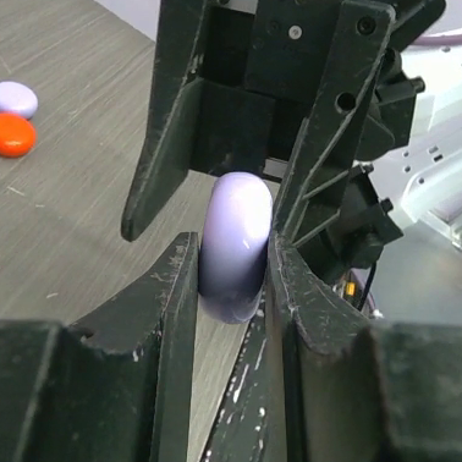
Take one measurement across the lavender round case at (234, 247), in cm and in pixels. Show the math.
Actual size ≈ 4.6 cm
Edges: (224, 322), (244, 173)
Apparent size = √((244 − 224)² + (322 − 173)²) = 150 px
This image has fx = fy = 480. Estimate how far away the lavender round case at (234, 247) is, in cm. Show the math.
Distance = focal length × actual size / apparent size = 480 × 4.6 / 150 = 14.7 cm
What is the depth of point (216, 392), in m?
0.426
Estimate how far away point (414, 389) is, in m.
0.032
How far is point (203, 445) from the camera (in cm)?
7.5
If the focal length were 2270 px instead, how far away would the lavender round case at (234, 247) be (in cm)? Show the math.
Distance = focal length × actual size / apparent size = 2270 × 4.6 / 150 = 69.6 cm
